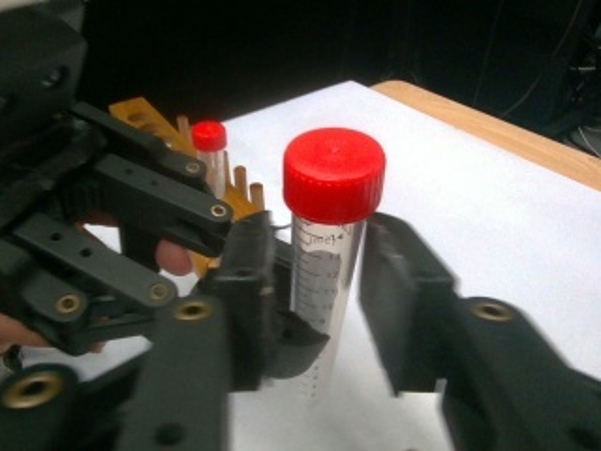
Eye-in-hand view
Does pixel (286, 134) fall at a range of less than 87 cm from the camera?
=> Yes
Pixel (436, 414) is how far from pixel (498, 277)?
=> Approximately 13.0 cm
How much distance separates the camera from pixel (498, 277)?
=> Approximately 32.4 cm
